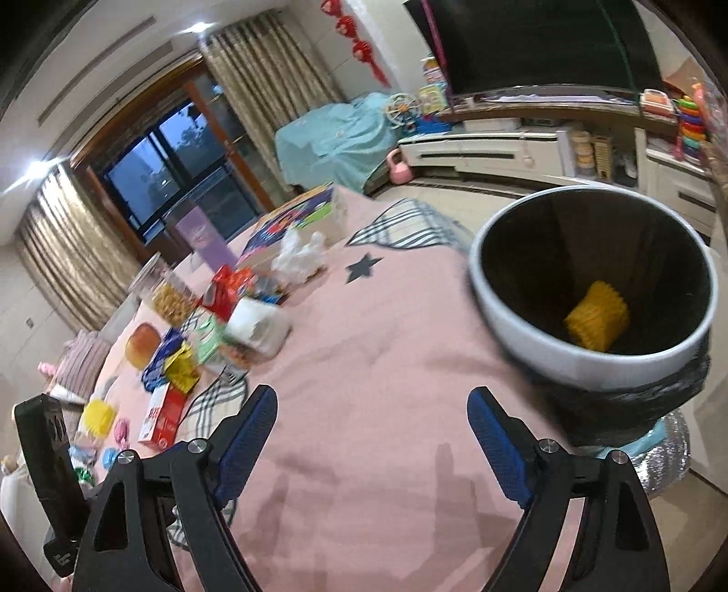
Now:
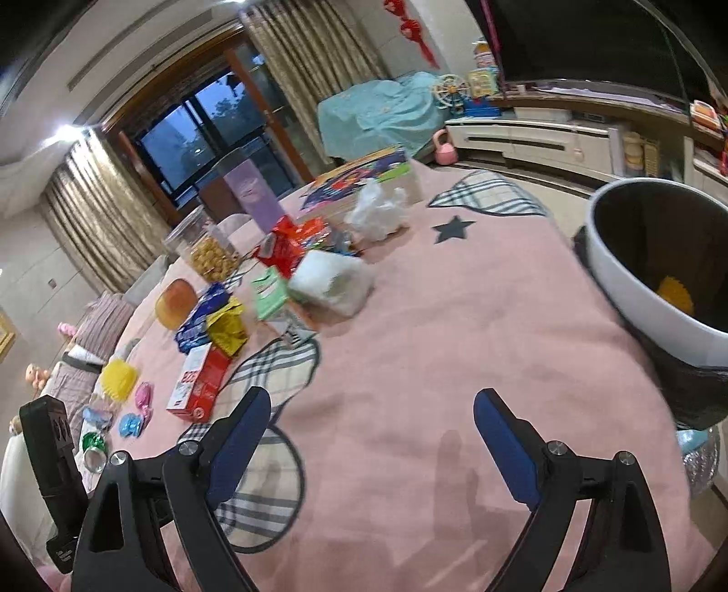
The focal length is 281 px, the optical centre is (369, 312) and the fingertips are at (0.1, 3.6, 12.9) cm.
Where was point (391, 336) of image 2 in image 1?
[301, 373]
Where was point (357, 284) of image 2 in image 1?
[274, 329]
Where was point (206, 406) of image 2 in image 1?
[169, 437]
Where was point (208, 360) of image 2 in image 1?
[168, 398]
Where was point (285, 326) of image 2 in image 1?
[221, 368]
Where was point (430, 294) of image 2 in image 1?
[333, 333]
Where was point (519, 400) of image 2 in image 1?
[391, 429]
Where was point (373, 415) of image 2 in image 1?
[284, 440]
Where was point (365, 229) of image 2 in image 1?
[287, 274]
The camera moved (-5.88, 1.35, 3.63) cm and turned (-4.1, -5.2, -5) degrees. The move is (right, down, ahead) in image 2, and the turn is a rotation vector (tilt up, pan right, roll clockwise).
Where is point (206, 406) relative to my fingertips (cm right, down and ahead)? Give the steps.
In image 1: (169, 437)
Lens distortion: too large to triangulate
Depth ≈ 23.8 cm
Right of the camera ≈ -16.6 cm
Down from the camera ≈ 9.5 cm
Offset = (right, down, depth) − fingertips = (-16.6, 9.5, 23.8) − (0.1, 3.6, 12.9) = (-16.7, 5.9, 10.9) cm
If I closed now, would that point be between the fingertips? no
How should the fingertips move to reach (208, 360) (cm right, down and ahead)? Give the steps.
In image 1: (168, 398)
Lens distortion: too large to triangulate
Depth ≈ 26.0 cm
Right of the camera ≈ -17.1 cm
Down from the camera ≈ 5.0 cm
Offset = (right, down, depth) − fingertips = (-17.1, 5.0, 26.0) − (0.1, 3.6, 12.9) = (-17.2, 1.4, 13.1) cm
If I closed now, would that point be between the fingertips? no
